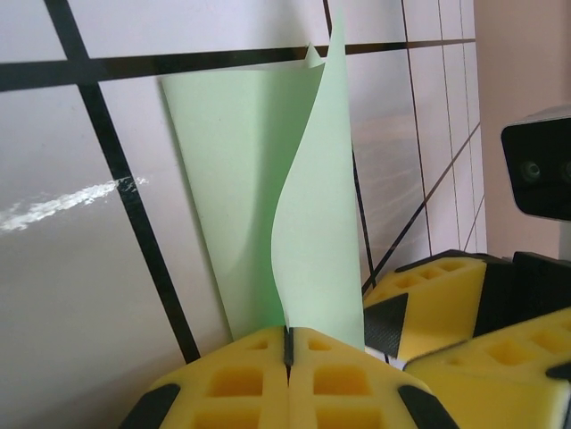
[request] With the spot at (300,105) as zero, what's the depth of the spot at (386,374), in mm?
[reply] -47 mm.
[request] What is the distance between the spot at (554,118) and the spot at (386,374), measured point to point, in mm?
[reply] 120 mm.
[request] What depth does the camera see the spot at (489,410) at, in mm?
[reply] 93 mm.
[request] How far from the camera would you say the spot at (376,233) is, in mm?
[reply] 171 mm.
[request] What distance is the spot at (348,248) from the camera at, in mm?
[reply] 121 mm.
